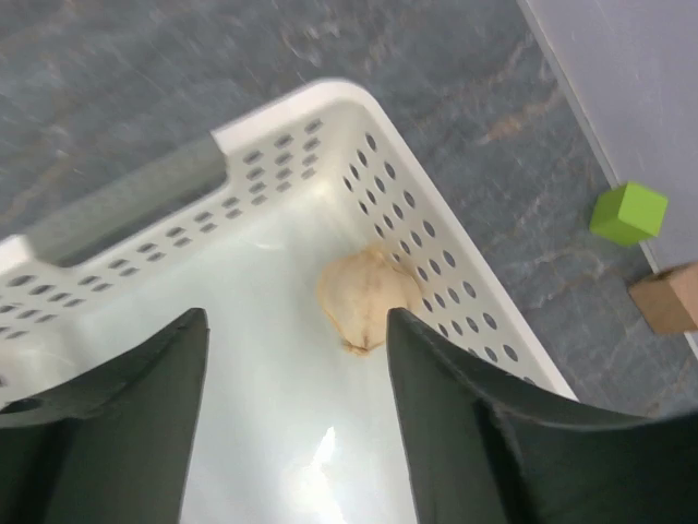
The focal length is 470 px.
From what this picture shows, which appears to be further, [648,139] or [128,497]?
[648,139]

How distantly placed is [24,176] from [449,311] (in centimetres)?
23.6

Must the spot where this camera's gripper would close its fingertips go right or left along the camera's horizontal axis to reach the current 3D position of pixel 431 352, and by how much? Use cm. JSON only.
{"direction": "right", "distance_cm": 3.4}

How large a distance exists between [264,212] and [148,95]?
0.329 feet

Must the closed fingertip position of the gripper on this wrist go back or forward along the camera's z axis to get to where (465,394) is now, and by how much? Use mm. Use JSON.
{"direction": "back", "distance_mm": 66}

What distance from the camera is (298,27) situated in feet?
0.95

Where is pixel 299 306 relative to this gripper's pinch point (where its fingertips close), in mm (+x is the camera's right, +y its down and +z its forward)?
(-10, 6, 102)

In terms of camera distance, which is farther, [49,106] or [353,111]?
[49,106]

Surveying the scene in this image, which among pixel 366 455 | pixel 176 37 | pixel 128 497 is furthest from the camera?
pixel 176 37

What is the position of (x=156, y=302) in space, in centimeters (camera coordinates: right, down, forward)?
(-10.1, 2.2, 23.9)

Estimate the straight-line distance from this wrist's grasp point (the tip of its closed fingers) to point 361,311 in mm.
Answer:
96

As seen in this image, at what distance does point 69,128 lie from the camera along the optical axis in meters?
0.25

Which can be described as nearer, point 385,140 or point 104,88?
point 385,140

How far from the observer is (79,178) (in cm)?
24.8

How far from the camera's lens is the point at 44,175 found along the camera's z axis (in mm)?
245

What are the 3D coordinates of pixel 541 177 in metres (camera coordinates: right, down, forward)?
(0.115, -0.051, 0.296)

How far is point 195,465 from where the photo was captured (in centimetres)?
22.6

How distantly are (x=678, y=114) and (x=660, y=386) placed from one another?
0.511 feet

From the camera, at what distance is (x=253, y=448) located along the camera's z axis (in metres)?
0.23

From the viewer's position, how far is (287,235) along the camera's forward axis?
0.846 feet

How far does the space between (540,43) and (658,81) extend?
0.234 ft

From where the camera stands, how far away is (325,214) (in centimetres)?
26.3

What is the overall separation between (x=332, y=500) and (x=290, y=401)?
0.172ft

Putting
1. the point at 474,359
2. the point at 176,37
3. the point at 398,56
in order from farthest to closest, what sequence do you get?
the point at 398,56 → the point at 176,37 → the point at 474,359

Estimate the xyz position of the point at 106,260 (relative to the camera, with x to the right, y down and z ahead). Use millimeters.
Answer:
(-107, -1, 198)

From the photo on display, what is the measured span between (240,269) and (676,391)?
0.25 metres

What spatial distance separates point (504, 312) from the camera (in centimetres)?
18.4
